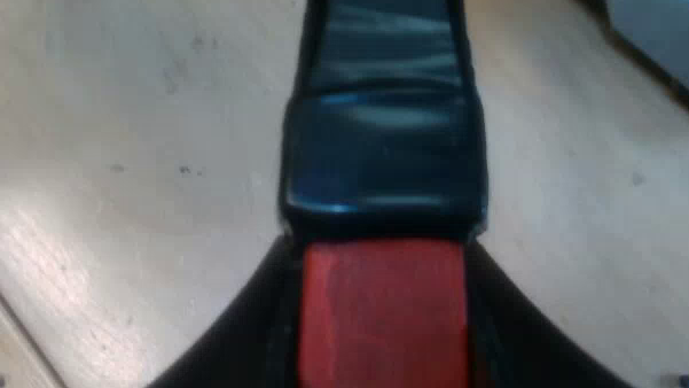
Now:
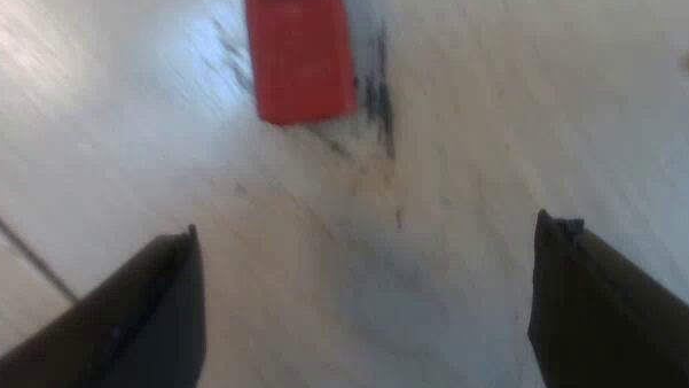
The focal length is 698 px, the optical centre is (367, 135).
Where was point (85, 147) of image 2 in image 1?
out of view
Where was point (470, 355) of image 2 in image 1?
out of view
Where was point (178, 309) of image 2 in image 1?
on the gripper
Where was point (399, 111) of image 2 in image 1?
out of view
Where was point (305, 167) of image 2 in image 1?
out of view
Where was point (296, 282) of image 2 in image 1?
out of view
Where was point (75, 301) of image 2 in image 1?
out of view
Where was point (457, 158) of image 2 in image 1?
out of view
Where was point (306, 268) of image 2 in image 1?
out of view
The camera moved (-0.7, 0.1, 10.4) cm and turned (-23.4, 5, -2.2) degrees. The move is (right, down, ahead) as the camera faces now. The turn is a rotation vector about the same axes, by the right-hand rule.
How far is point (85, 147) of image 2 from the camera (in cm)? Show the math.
In image 1: out of view, so can't triangulate
Depth ≈ 18.2 cm
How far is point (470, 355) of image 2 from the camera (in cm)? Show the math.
In image 1: out of view, so can't triangulate
Depth ≈ 19.9 cm
